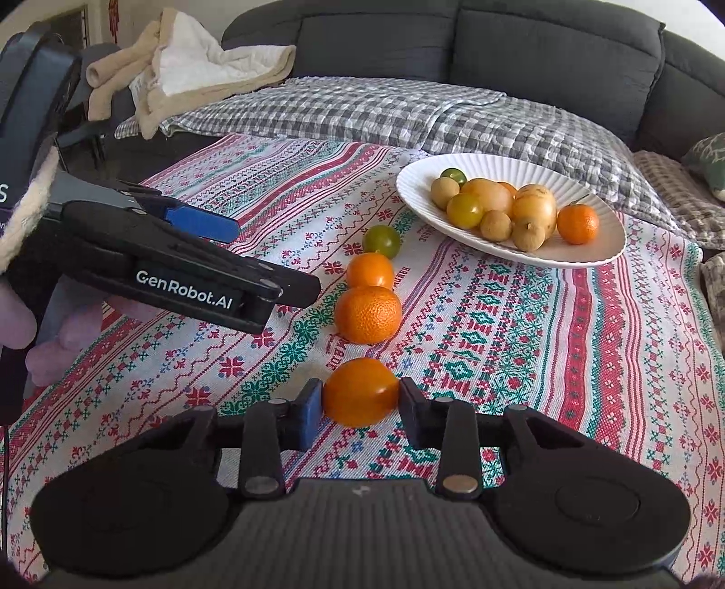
whether pixel x=424, y=467 is farther from the viewer than pixel x=492, y=65
no
how far between pixel x=524, y=184 and pixel x=90, y=403
Give it in inches. Round it. Don't use digits.
seventeen inches
camera to pixel x=425, y=152 distance pls
Give it in inches. Round it. Don't use digits.
sixteen inches
